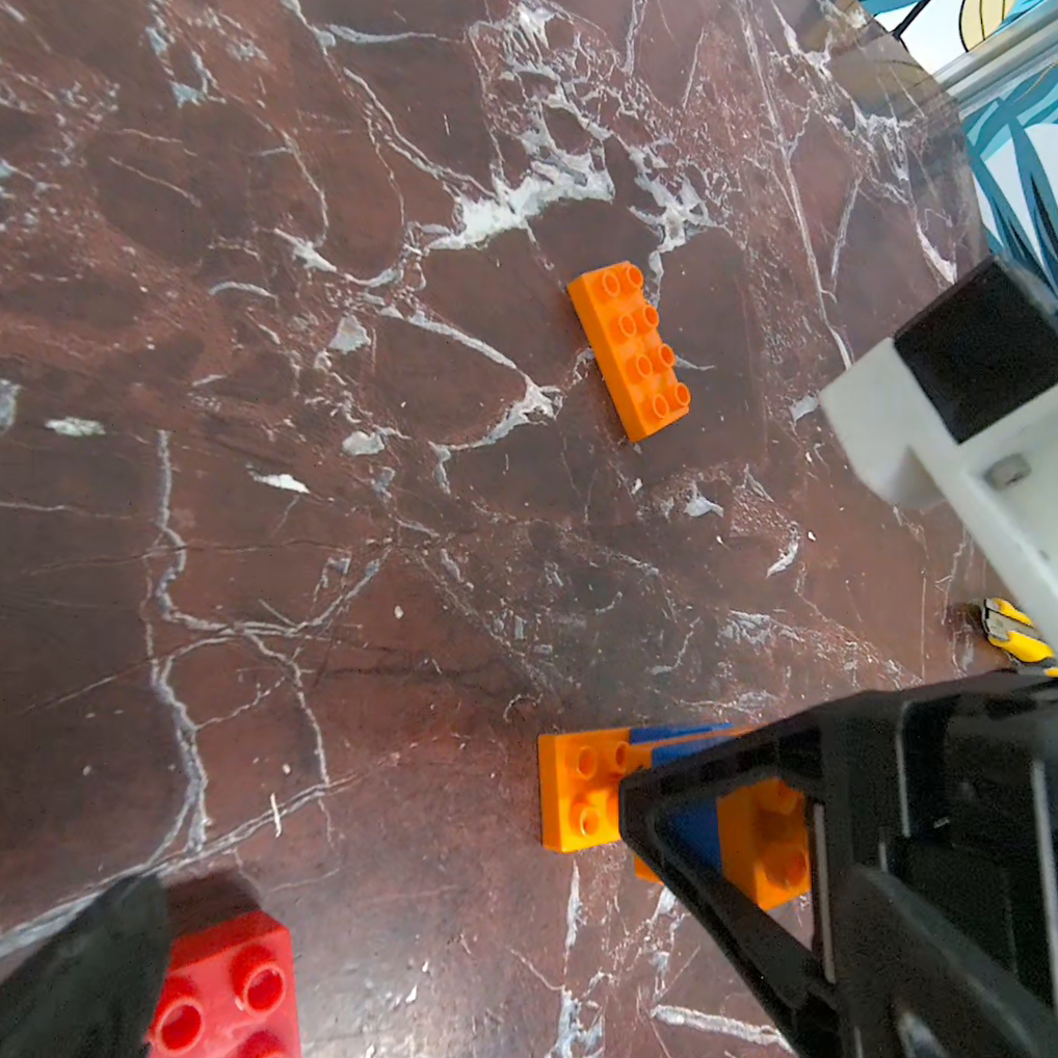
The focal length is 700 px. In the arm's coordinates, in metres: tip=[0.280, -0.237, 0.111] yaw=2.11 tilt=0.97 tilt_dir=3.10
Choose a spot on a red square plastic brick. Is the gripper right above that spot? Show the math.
Red square plastic brick: at (222, 1020)
Going straight down, the gripper lands at: (247, 828)
Gap right in the picture ~ -0.008 m
Gap up in the picture ~ -0.031 m
Picture right, in the arm's axes = (cos(yaw), sin(yaw)) = (cos(2.11), sin(2.11)) = (-0.513, 0.858)
Picture up, in the arm's axes = (-sin(yaw), cos(yaw)) = (-0.858, -0.513)
Move = gap right * picture right + gap up * picture up = -0.008 * (-0.513, 0.858) + (-0.031) * (-0.858, -0.513) = (0.031, 0.009) m
Goal = tip + move = (0.280, -0.237) + (0.031, 0.009) = (0.311, -0.228) m
Length of the move = sqrt(0.031**2 + 0.009**2) = 0.032 m
Lined up (within 0.02 m)? 0.032 >= 0.02, so no
